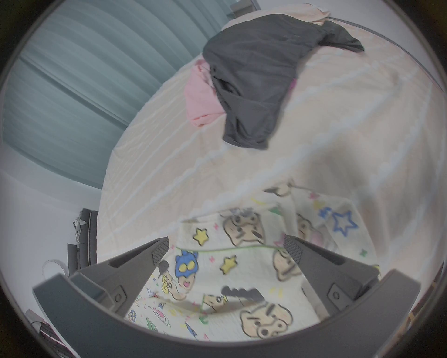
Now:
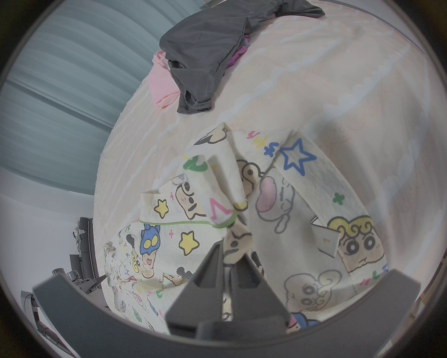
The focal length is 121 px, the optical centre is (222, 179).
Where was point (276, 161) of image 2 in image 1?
[327, 222]
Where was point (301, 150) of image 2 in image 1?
[349, 219]
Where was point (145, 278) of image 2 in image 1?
[175, 300]
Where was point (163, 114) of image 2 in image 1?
[200, 133]
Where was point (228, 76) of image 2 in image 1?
[281, 113]
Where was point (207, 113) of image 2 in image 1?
[260, 152]
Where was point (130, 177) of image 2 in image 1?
[157, 192]
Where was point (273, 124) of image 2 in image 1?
[328, 186]
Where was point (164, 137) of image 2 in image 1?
[206, 163]
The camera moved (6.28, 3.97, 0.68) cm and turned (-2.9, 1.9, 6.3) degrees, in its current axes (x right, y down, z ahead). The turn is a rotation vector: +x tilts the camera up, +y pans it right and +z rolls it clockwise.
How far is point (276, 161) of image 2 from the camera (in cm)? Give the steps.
In image 1: (327, 222)
Lens distortion: too large to triangulate
Depth by eye ≈ 8.8 cm
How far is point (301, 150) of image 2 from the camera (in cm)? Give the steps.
In image 1: (349, 219)
Lens distortion: too large to triangulate
Depth by eye ≈ 7.6 cm
